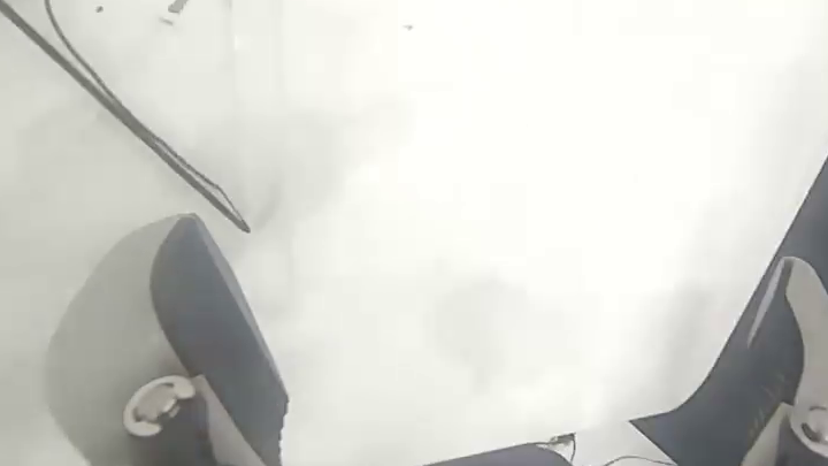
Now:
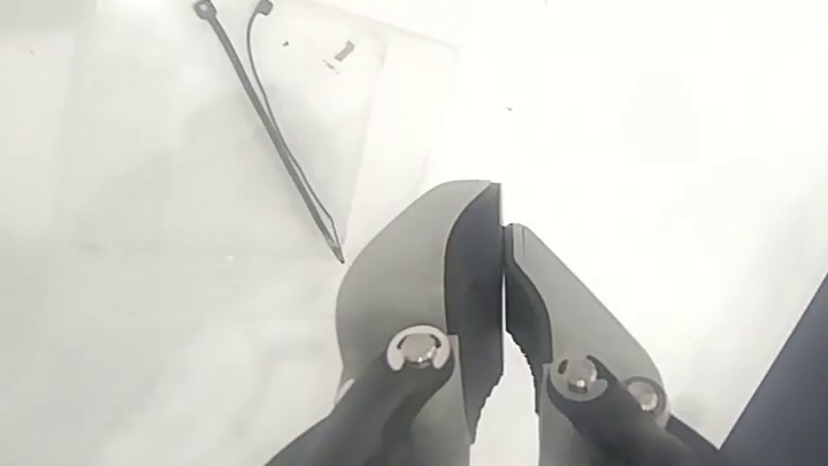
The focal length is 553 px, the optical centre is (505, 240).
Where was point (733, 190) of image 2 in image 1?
[707, 66]
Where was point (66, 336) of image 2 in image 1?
out of view
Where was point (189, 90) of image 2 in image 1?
[2, 84]
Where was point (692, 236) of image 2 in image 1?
[665, 125]
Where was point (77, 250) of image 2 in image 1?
out of view
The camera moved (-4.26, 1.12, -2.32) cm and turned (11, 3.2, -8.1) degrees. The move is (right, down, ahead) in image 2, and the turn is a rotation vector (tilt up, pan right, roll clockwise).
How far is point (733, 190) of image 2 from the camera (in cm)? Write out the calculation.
In image 1: (707, 66)
Lens distortion: small
Corrected for the turn = (707, 66) rotated by (-11, -3.2, 8.1) degrees = (680, 205)
Shift in x = 680 - 733 = -53 px
Pixels from centre = 680 - 505 = 175 px
Depth = (focal length × move right - pixels from centre × move ahead) / shift = (553 × (-4.26) - 175 × (-2.32)) / (-53) = (-2355.78 - (-406)) / (-53) = -1949.78 / (-53) = 36.8 cm
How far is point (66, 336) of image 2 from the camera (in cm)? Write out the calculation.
In image 1: out of view, so can't triangulate
Estimated depth ≈ 16.8 cm
